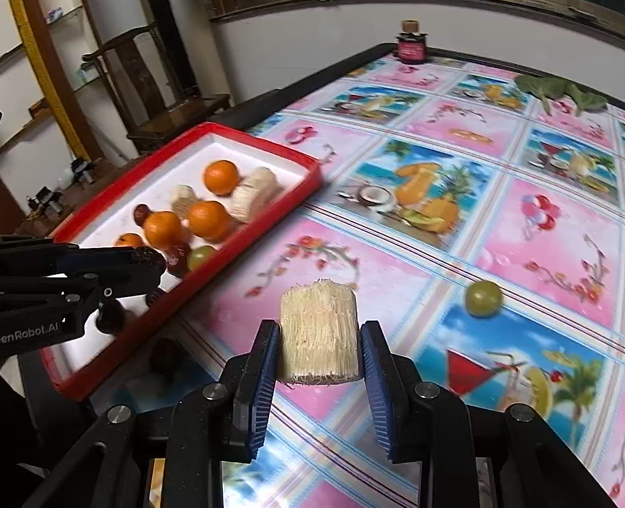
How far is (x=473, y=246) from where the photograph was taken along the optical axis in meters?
0.227

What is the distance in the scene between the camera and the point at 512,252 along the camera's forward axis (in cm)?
21.4

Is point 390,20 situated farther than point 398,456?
Yes

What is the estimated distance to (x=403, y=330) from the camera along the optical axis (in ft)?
0.640

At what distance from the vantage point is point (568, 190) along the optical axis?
24.3cm

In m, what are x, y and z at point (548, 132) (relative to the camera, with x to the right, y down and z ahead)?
(0.304, -0.155, 0.315)

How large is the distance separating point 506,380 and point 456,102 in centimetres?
38.7

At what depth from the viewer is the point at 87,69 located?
1.290 metres

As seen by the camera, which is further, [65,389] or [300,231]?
[300,231]

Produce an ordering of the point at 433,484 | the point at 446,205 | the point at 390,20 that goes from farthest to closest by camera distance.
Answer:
1. the point at 390,20
2. the point at 446,205
3. the point at 433,484

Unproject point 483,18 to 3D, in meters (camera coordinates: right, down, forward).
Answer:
(0.653, -0.901, 0.870)

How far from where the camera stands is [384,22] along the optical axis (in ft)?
3.712

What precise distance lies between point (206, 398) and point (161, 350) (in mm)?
150

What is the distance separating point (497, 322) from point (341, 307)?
0.427ft

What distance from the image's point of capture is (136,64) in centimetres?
126.7

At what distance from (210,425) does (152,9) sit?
1960mm

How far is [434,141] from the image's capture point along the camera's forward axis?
0.329 metres

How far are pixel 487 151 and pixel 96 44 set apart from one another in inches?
77.21

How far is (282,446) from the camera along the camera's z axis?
159 millimetres

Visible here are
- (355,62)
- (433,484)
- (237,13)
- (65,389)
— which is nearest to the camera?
(433,484)

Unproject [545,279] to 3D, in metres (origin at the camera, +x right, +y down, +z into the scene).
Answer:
(0.170, 0.020, 0.192)

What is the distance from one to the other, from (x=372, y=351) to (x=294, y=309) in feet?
0.110

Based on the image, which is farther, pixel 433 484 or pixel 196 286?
pixel 196 286
